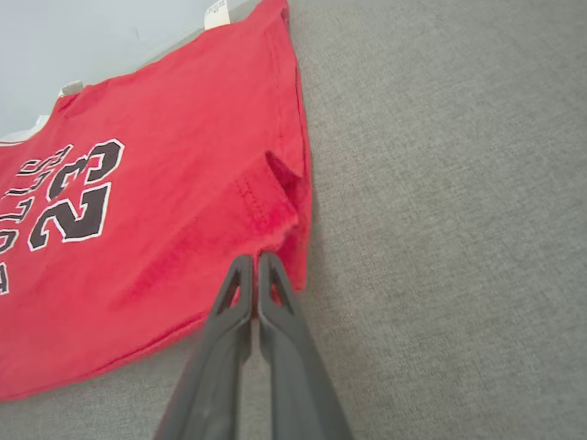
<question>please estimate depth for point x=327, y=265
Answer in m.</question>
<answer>about 0.158 meters</answer>
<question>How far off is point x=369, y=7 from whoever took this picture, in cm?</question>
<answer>about 25.9 centimeters</answer>
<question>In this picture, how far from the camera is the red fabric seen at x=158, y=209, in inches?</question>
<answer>about 8.2 inches</answer>
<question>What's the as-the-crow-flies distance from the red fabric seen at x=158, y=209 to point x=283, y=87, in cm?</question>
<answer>about 11.4 centimeters</answer>
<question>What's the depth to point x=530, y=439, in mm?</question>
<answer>about 103 millimeters</answer>
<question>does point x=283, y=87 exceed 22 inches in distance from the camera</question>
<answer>no</answer>
